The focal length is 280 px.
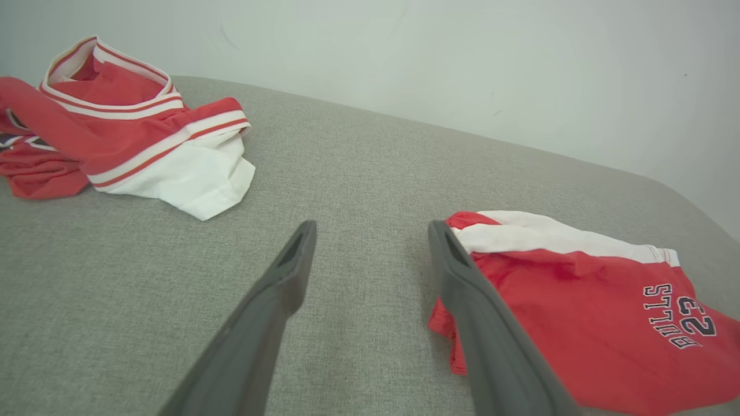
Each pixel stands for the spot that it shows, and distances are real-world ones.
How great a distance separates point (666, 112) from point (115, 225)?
3.347ft

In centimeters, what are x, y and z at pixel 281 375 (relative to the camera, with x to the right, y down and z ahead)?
(-4.9, 10.0, 15.9)

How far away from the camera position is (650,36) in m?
0.524

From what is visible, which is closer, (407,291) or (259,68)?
(407,291)

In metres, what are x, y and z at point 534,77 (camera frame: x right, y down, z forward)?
(0.349, -0.256, 0.576)

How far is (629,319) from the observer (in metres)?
0.214

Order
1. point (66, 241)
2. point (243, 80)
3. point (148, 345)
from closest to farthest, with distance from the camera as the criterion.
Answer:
point (148, 345), point (66, 241), point (243, 80)

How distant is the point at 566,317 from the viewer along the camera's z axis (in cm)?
20.5

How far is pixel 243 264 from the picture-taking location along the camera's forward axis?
0.195 m

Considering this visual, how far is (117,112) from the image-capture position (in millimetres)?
234

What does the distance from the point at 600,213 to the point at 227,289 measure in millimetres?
427

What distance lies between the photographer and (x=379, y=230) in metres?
0.239

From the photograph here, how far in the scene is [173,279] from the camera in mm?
179

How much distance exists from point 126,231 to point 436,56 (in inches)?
21.88

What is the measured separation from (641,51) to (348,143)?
2.184 feet

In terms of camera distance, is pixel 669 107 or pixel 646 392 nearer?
pixel 646 392

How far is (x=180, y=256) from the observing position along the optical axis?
0.189m

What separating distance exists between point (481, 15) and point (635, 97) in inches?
16.82

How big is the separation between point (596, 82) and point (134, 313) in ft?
2.702

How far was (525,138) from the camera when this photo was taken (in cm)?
67.1

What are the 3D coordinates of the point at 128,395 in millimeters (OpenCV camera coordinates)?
(-123, 101, 139)

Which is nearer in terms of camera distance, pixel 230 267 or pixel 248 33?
pixel 230 267

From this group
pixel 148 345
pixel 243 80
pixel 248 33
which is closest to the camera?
pixel 148 345
